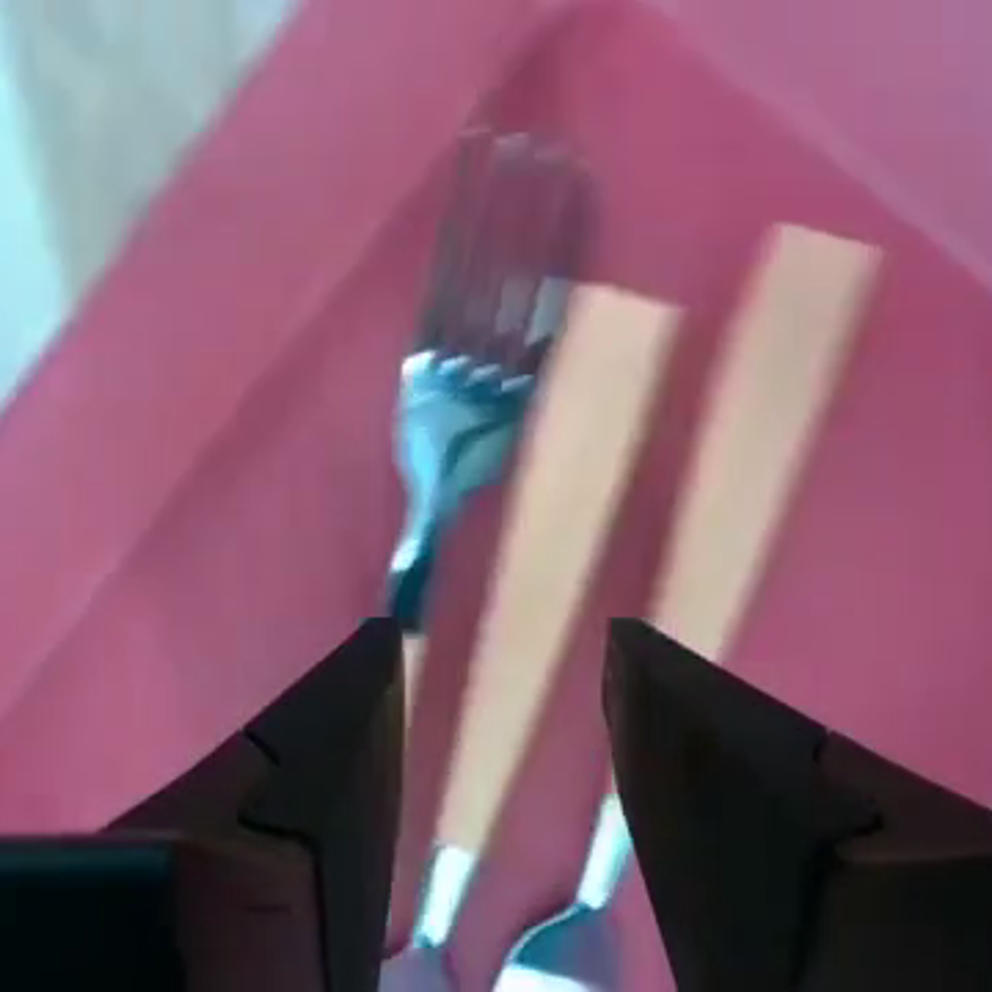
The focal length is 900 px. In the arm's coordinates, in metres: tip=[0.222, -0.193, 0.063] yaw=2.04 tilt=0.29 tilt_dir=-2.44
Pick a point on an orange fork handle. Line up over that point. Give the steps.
Orange fork handle: pixel (538, 552)
Going straight down, the gripper lands at: (498, 584)
Error right in the image ≈ 0.008 m
Error up in the image ≈ 0.006 m
Image right, in the arm's axes = (cos(yaw), sin(yaw)) = (cos(2.04), sin(2.04)) = (-0.452, 0.892)
Image up, in the arm's axes = (-sin(yaw), cos(yaw)) = (-0.892, -0.452)
Move = error right · image right + error up · image up = 0.008 · (-0.452, 0.892) + 0.006 · (-0.892, -0.452) = (-0.009, 0.004) m
Goal = tip + move = (0.222, -0.193) + (-0.009, 0.004) = (0.213, -0.189) m
Length of the move = √((-0.009)² + 0.004²) = 0.010 m
Lined up already (within 0.02 m)? 0.010 < 0.02, so yes
